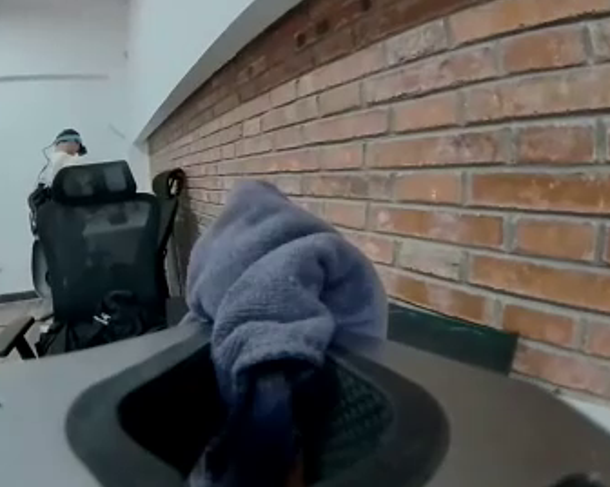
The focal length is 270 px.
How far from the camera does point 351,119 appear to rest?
503mm

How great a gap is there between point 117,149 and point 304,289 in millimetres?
2977

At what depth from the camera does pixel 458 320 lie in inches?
16.69

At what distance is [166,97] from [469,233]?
124.8 cm

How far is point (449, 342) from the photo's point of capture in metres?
0.381

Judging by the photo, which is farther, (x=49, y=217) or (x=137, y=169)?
(x=137, y=169)

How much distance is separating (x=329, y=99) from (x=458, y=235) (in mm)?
365

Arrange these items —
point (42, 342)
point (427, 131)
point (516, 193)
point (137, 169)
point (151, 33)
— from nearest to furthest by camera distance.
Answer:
point (516, 193) < point (427, 131) < point (42, 342) < point (151, 33) < point (137, 169)

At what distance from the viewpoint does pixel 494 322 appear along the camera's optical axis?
1.266 ft

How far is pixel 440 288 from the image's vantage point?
0.447 m

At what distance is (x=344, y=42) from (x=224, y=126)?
60.4 cm

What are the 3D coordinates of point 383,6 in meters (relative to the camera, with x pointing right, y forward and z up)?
(0.158, 0.374, 0.408)

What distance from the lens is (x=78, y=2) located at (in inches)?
60.14

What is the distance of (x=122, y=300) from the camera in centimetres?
94.4

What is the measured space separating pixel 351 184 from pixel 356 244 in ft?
0.400

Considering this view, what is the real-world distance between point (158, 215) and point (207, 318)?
112.3cm

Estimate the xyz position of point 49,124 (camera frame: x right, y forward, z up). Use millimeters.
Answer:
(-2378, 1736, 1022)

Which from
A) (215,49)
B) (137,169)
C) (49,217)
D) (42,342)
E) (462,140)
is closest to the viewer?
(462,140)

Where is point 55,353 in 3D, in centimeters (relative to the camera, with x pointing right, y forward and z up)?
(-81.4, 70.0, -42.0)

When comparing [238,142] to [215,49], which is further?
[238,142]

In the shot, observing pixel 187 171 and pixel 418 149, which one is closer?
pixel 418 149

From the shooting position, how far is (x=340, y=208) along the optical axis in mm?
581

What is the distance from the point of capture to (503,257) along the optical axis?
0.359 metres
